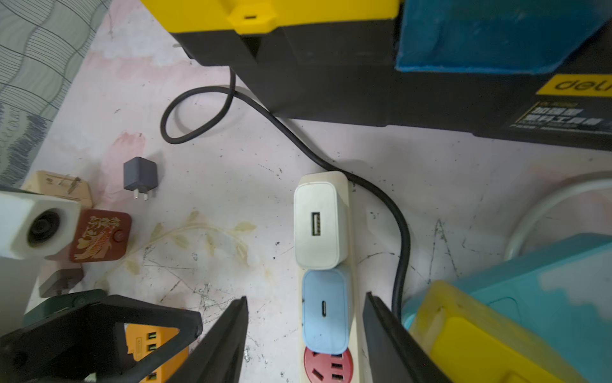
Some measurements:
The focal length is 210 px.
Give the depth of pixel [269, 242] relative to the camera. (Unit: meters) 0.224 meters
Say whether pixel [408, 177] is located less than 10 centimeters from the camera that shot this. no
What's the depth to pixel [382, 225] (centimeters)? 19.5 centimeters
